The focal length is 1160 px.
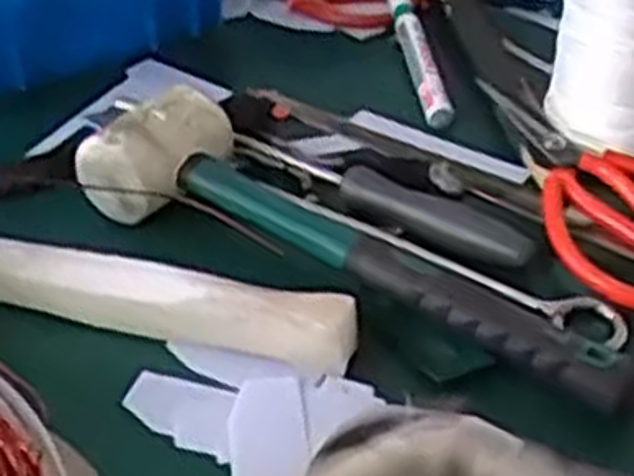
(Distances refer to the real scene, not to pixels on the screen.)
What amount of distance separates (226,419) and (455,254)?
0.136 m

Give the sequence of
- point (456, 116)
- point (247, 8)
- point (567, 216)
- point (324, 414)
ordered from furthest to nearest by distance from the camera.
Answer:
point (247, 8) → point (456, 116) → point (567, 216) → point (324, 414)

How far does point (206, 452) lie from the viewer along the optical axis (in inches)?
18.02

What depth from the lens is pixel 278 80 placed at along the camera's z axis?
68.8 cm

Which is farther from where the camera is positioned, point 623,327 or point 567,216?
point 567,216

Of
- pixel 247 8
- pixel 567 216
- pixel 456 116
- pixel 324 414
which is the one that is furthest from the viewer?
pixel 247 8

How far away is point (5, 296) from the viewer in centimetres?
51.9

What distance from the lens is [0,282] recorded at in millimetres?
515

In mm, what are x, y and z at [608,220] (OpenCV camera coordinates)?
(140, -9, 546)

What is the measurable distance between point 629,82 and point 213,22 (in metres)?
0.266

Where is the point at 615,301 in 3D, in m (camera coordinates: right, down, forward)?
(0.133, 0.029, 0.508)

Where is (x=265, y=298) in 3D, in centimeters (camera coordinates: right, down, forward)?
(-2.1, 2.5, 48.3)

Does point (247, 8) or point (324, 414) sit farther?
point (247, 8)

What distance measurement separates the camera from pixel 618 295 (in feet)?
1.668

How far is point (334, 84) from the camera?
0.672 meters

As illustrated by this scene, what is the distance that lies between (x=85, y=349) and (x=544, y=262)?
20.6 cm

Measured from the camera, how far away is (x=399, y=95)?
0.651 metres

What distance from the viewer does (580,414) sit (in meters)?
0.457

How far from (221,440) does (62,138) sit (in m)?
0.227

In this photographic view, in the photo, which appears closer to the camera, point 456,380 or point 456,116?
point 456,380

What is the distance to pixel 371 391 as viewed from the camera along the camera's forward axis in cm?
48.2

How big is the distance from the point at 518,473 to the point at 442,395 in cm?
26.8

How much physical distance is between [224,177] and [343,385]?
0.417 ft
